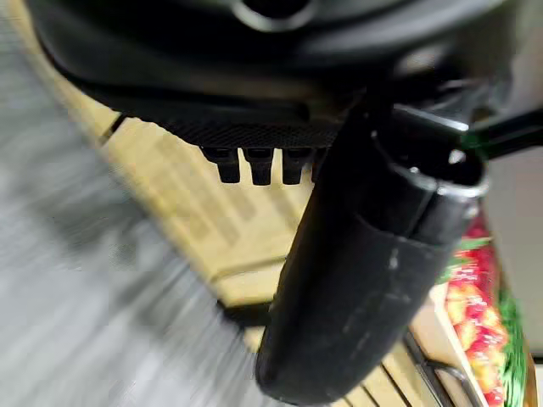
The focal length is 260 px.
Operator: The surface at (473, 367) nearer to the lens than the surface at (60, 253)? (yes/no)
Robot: yes
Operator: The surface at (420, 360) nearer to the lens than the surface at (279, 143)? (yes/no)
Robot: no
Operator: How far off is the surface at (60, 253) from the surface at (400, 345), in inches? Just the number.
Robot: 30.7
